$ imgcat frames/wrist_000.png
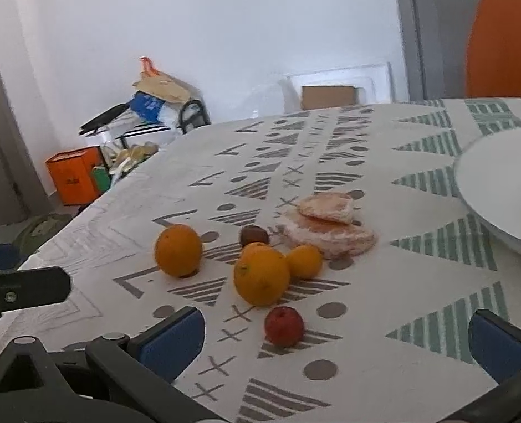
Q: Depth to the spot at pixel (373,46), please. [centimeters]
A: Around 160.5 cm.
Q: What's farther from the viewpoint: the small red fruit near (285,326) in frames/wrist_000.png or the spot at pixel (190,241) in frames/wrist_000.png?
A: The spot at pixel (190,241) in frames/wrist_000.png.
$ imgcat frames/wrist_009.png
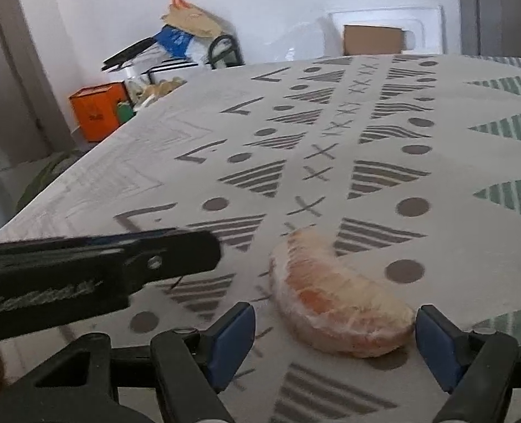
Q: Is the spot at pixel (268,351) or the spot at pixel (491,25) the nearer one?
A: The spot at pixel (268,351).
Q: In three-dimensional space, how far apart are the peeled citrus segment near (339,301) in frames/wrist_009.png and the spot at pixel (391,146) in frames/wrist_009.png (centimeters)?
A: Around 14.3 cm.
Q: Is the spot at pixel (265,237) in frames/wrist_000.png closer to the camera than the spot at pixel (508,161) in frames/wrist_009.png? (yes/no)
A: No.
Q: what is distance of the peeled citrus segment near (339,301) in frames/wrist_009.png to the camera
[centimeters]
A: Around 16.2 cm.
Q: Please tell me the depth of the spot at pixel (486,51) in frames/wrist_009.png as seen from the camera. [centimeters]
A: Around 133.0 cm.
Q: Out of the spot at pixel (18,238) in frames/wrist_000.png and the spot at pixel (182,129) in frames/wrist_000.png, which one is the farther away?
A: The spot at pixel (18,238) in frames/wrist_000.png.
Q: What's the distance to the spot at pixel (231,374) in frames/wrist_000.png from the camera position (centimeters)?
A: Around 23.1 cm.
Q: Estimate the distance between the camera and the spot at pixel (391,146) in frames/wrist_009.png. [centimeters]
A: Around 26.6 cm.
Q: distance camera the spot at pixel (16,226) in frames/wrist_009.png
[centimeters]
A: Around 34.4 cm.
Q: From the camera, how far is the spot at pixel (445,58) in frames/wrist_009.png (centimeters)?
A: Around 38.3 cm.
